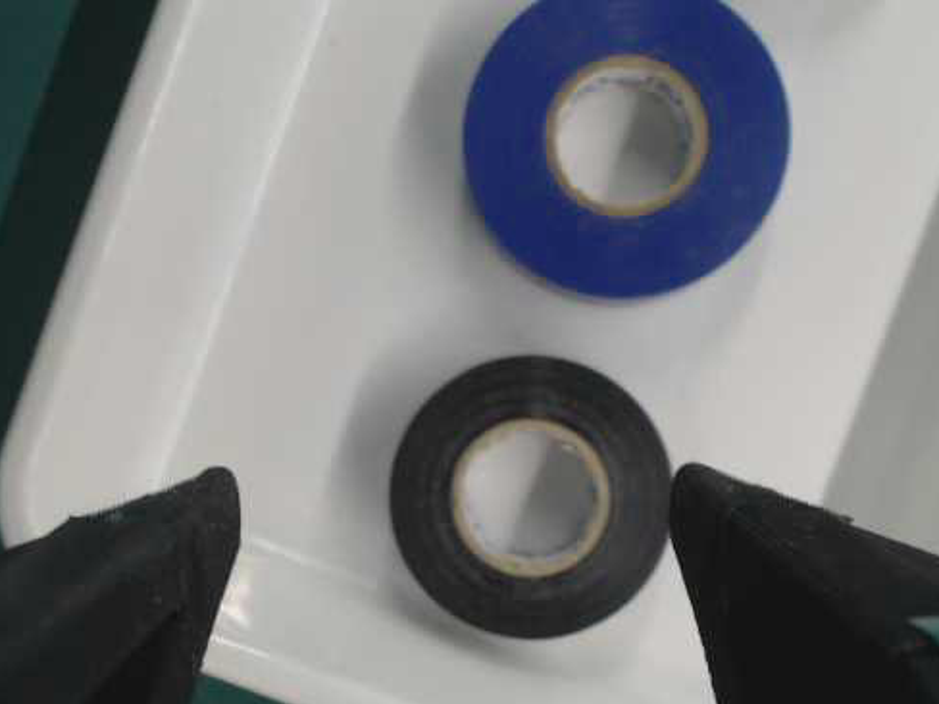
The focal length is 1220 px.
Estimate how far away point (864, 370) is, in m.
0.302
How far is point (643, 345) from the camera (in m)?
0.304
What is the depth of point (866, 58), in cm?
30.0
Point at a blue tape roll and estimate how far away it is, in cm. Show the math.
Location: (593, 251)
Edges: (464, 149), (787, 149)
Size in pixels = 787 - 464 = 323 px
Real size ~ 7.4 cm
Depth = focal length * real size / size in pixels = 1220 * 7.4 / 323 = 28.0 cm
